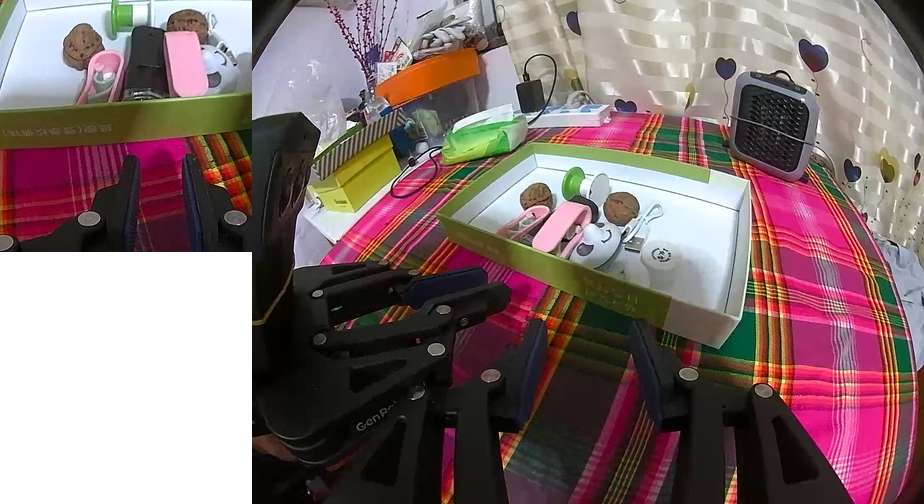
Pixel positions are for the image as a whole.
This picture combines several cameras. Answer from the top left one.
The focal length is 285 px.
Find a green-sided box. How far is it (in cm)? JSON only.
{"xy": [67, 132], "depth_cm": 13.7}
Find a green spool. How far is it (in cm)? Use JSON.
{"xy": [122, 16], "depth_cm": 19.4}
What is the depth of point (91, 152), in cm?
14.8
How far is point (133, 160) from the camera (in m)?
0.111
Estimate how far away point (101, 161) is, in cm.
14.6
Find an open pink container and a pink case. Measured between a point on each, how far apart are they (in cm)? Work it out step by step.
Open pink container: pixel (103, 72), depth ≈ 16.5 cm
Pink case: pixel (186, 63), depth ≈ 14.4 cm
Difference across the image ≈ 4.6 cm
Depth difference = 16.5 − 14.4 = 2.1 cm
Distance = √(difference across the image² + depth difference²) = √(4.6² + 2.1²) = 5.1 cm
